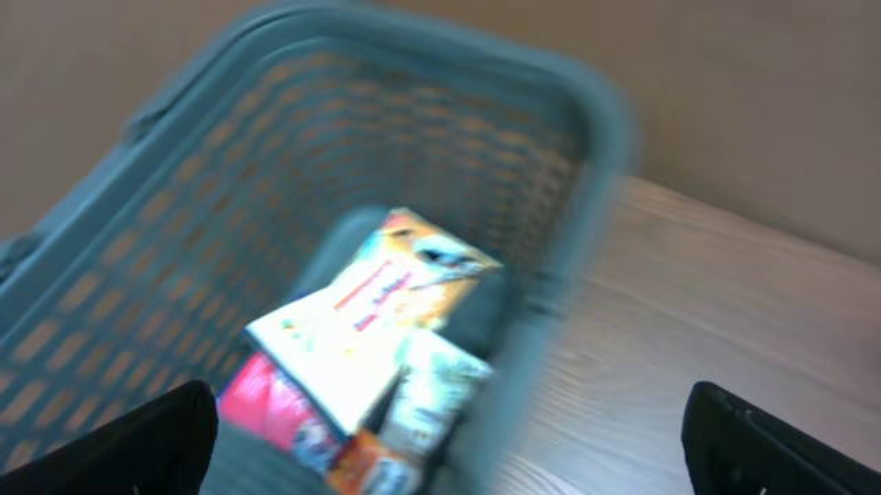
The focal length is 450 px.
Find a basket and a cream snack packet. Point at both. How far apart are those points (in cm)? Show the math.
Basket: pixel (350, 110), depth ≈ 40.4 cm
Cream snack packet: pixel (445, 373), depth ≈ 42.7 cm
Difference across the image ≈ 25.9 cm
Depth difference = 42.7 - 40.4 = 2.3 cm
Straight-line distance = √(difference across the image² + depth difference²) = √(25.9² + 2.3²) = 26.0 cm
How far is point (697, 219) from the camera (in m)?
0.554
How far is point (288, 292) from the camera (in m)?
0.493
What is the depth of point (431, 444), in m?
0.404
